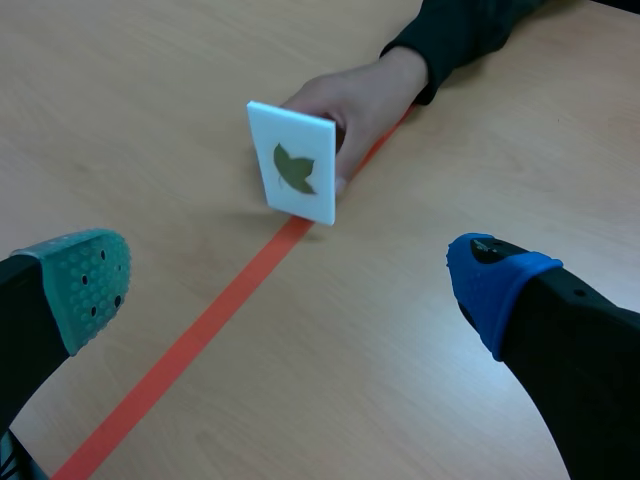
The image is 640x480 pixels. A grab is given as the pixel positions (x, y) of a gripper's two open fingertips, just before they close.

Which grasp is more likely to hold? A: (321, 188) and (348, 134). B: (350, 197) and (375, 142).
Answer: A

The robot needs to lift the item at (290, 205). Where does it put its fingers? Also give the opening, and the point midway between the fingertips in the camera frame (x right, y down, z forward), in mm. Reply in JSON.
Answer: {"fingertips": [[247, 133], [344, 163]], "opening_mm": 78, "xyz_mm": [-23, -64, 281]}

